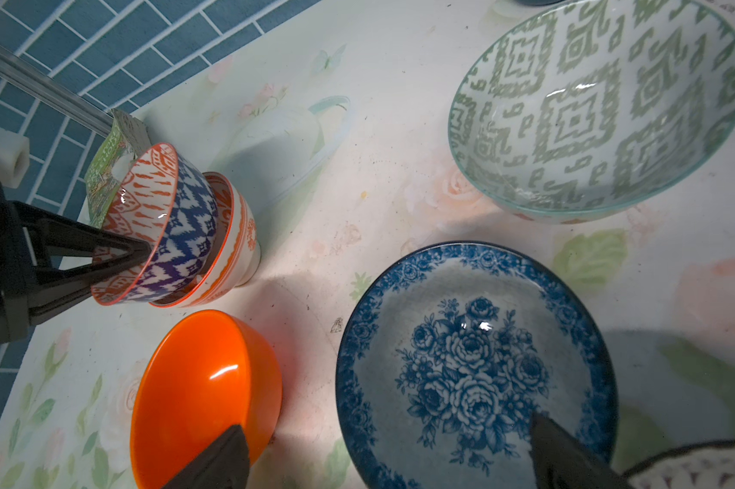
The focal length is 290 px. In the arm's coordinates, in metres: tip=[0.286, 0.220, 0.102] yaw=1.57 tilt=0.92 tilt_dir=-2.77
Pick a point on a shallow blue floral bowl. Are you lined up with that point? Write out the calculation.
Shallow blue floral bowl: pixel (470, 380)
Going straight down, the gripper lands at: (447, 415)
Offset right in the image ≈ 0.014 m
Offset up in the image ≈ 0.017 m
Image right, in the arm's axes = (cos(yaw), sin(yaw)) = (cos(1.57), sin(1.57)) = (0.001, 1.000)
Image up, in the arm's axes = (-sin(yaw), cos(yaw)) = (-1.000, 0.001)
Move = offset right × image right + offset up × image up = 0.014 × (0.001, 1.000) + 0.017 × (-1.000, 0.001) = (-0.017, 0.014) m
Goal = tip + move = (0.286, 0.220) + (-0.017, 0.014) = (0.269, 0.234) m
Length of the move = √((-0.017)² + 0.014²) = 0.022 m
Lined up (within 0.02 m)? 0.022 ≥ 0.02, so no
